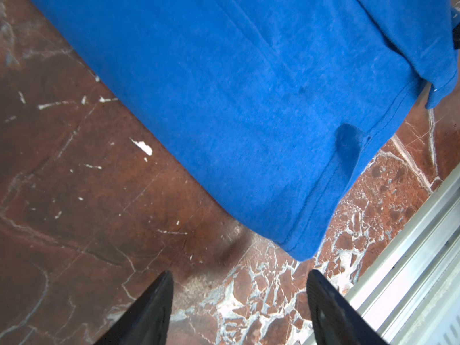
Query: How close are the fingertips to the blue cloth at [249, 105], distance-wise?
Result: 0.102 m.
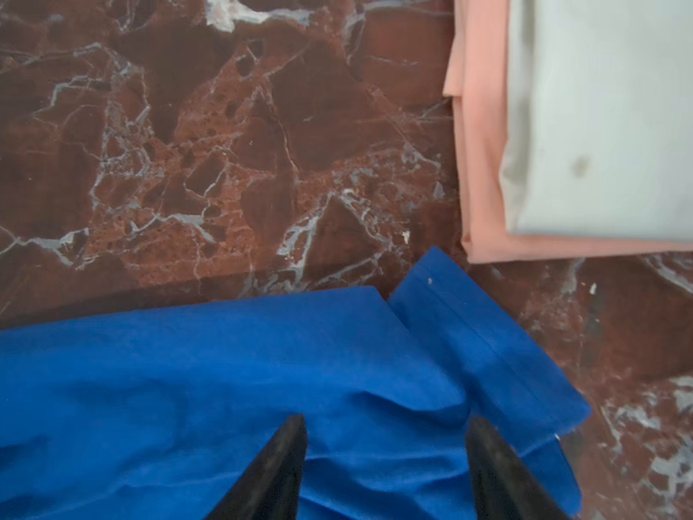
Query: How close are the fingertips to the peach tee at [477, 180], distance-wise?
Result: 0.108 m.
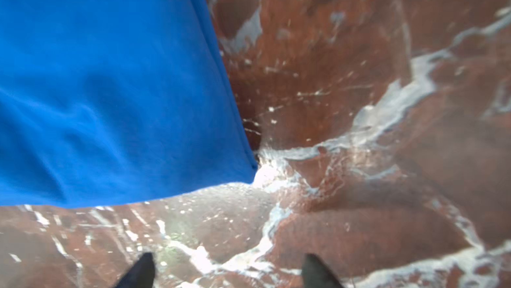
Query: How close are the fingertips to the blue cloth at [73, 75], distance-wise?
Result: 0.095 m.
